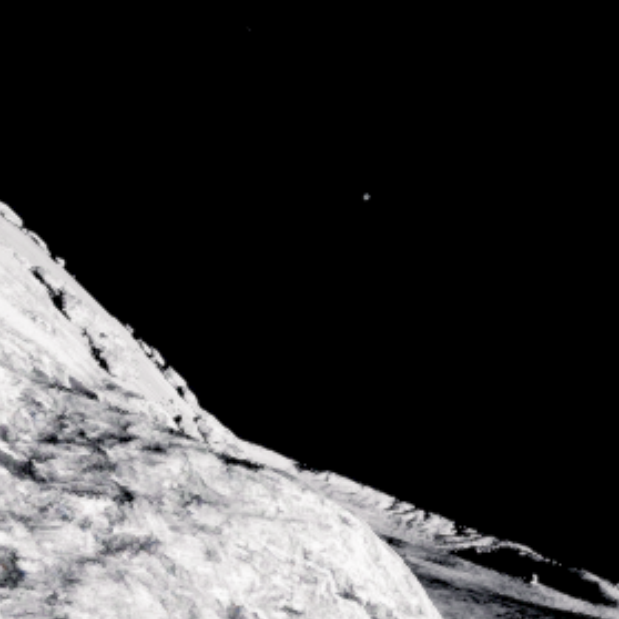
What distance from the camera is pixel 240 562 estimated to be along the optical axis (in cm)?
745

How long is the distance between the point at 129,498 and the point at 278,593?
1.96m

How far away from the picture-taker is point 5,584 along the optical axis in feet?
16.5

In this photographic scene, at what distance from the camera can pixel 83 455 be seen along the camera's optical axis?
7950 millimetres

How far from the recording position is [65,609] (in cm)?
509

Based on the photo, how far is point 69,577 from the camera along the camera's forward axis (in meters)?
5.52

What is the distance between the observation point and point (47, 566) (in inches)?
216

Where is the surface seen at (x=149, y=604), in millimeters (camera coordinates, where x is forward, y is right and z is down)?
(5881, -1415, 2651)

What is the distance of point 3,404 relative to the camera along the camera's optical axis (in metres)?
8.12

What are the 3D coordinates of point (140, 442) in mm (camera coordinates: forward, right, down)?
(8851, -2191, 1741)

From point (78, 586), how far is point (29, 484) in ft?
5.43

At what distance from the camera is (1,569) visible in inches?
203

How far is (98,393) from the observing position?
12.2 m

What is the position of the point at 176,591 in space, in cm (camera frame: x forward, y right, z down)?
(639, -127, 273)
